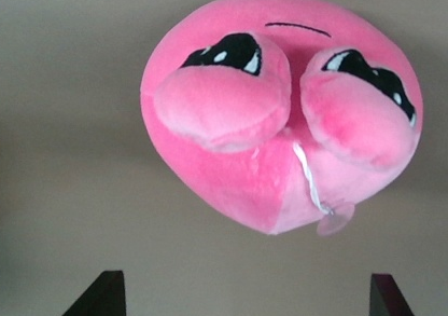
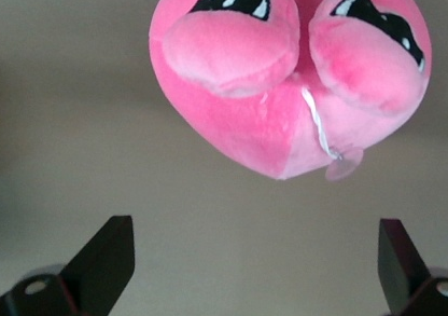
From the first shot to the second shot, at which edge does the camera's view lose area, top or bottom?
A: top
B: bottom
A: top
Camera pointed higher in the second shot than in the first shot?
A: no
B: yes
A: no
